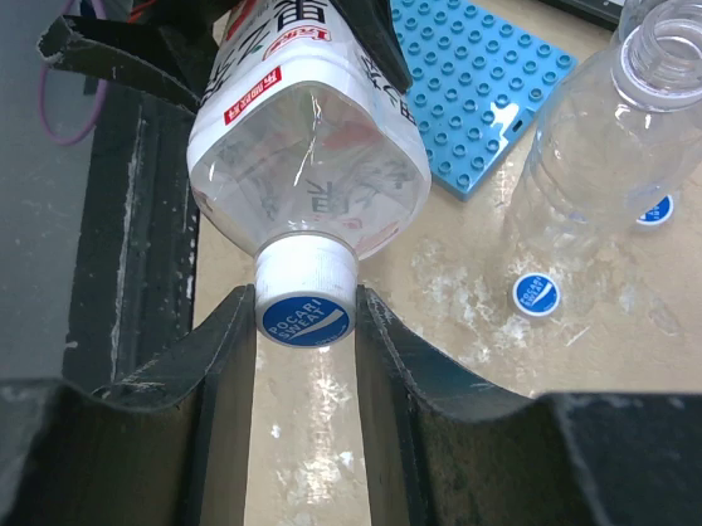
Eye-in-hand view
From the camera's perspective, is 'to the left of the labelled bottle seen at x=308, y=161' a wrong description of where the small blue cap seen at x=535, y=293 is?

yes

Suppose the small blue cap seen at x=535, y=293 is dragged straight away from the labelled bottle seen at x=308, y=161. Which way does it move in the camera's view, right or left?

right

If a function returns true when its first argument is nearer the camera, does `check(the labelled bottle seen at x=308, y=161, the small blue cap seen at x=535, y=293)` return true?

yes

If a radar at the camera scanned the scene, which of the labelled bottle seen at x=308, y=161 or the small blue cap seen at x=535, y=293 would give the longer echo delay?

the small blue cap

